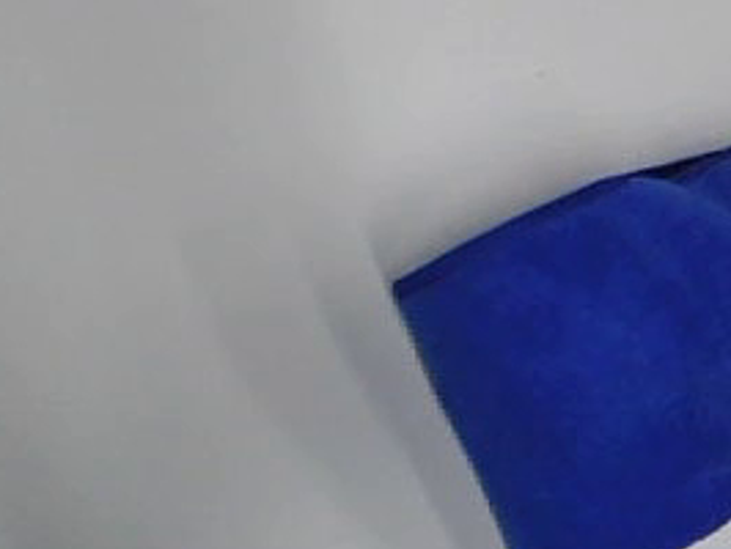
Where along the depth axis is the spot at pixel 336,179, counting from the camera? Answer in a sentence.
It's 438 mm away.
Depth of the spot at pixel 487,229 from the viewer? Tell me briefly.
443 mm.
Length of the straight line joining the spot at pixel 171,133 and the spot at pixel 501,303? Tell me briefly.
Somewhere around 119 mm.
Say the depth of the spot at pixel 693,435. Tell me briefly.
Close to 389 mm.
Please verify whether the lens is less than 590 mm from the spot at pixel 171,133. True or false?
true
